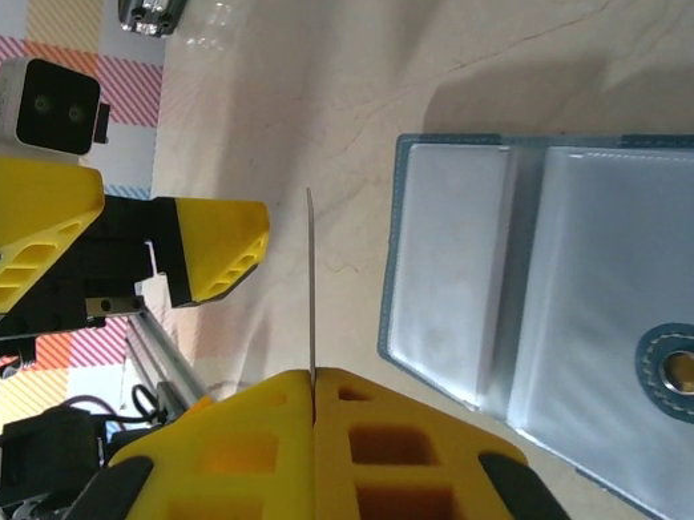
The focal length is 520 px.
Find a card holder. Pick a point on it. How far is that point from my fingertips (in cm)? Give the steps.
Where the fingertips would meet: at (313, 399), depth: about 9.3 cm
Card holder: at (543, 254), depth: about 16.6 cm
Forward = object depth - fingertip depth = 16.6 - 9.3 = 7.3 cm
Right of the fingertips: about 7.4 cm
Down from the fingertips: about -1.8 cm
Distance = sqrt(forward^2 + right^2 + down^2) = sqrt(7.3^2 + 7.4^2 + (-1.8)^2) = 10.5 cm
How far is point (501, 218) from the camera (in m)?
0.18
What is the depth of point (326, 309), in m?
0.29
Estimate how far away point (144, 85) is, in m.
0.74
